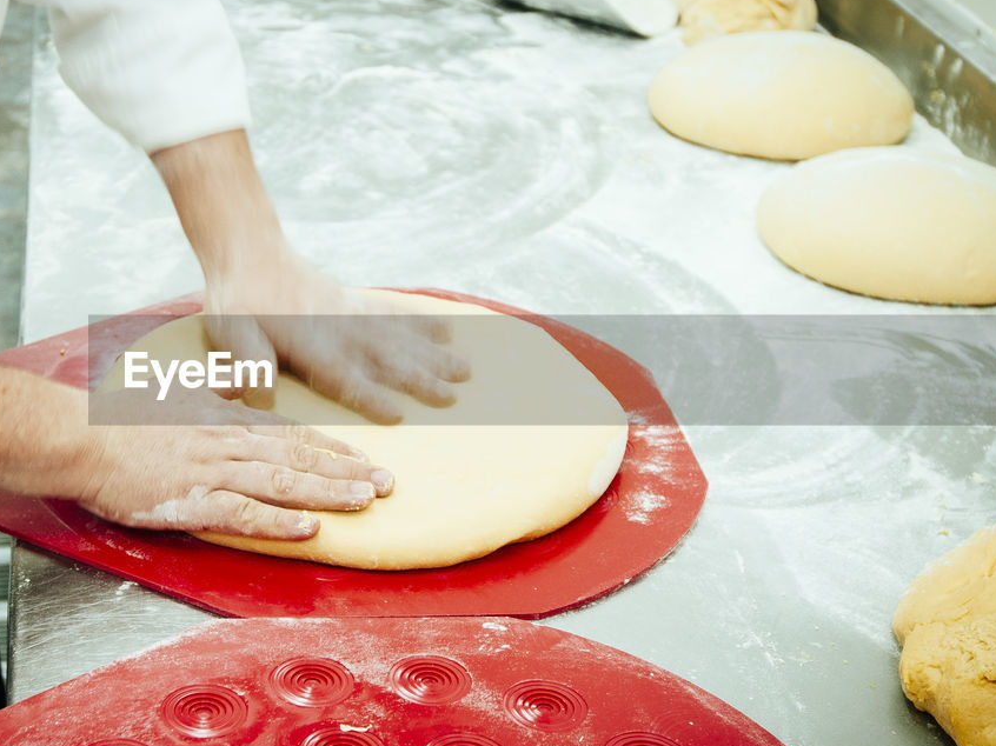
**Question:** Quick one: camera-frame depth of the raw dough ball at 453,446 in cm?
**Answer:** roughly 102.2 centimetres

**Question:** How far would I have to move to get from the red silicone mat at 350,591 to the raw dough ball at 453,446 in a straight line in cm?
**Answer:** roughly 14.1 centimetres

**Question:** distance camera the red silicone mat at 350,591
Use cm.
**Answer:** roughly 92.0 centimetres

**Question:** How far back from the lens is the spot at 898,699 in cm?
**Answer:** roughly 86.8 centimetres

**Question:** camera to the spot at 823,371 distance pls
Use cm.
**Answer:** roughly 113.4 centimetres

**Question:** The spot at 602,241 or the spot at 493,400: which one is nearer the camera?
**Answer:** the spot at 493,400

